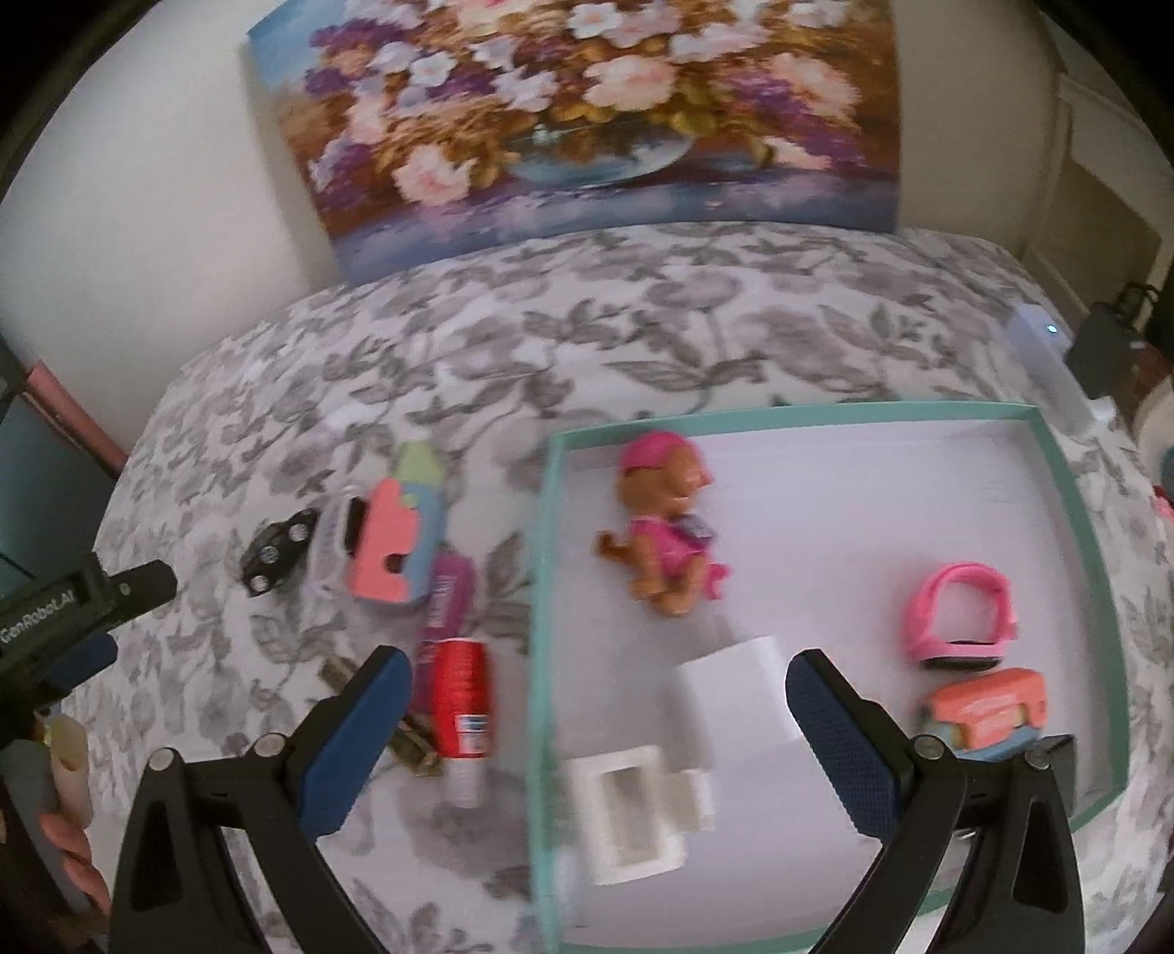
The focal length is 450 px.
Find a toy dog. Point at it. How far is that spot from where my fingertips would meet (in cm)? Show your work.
Where the fingertips would meet: pixel (598, 641), depth ≈ 12.9 cm
Toy dog: pixel (662, 468), depth ≈ 18.1 cm
Forward = object depth - fingertip depth = 18.1 - 12.9 = 5.2 cm
Right of the fingertips ≈ 2.6 cm
Down from the fingertips ≈ -5.6 cm
Straight-line distance = √(forward² + right² + down²) = √(5.2² + 2.6² + (-5.6)²) = 8.1 cm
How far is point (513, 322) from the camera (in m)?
0.31
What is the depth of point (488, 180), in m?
0.32
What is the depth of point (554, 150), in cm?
29.8
